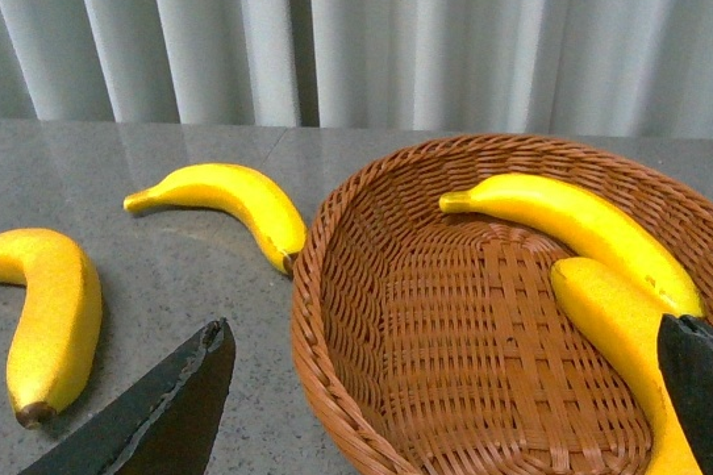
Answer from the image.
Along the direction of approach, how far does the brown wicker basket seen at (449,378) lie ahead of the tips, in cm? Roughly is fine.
12
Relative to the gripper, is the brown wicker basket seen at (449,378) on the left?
No.
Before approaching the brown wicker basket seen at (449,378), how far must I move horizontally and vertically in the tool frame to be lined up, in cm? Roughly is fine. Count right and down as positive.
(2, 15)
